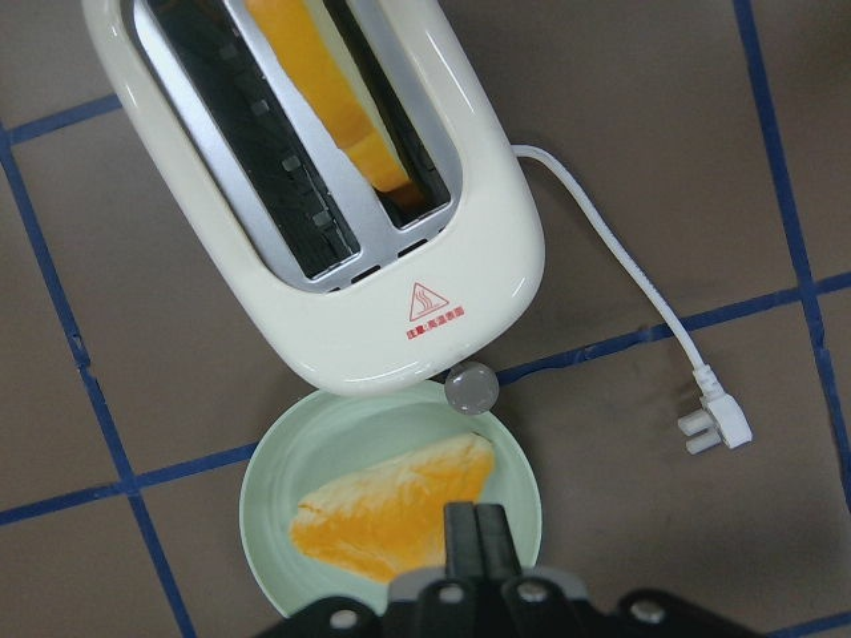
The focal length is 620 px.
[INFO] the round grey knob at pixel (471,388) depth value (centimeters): 26.9
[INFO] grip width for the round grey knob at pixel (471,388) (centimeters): 2.2
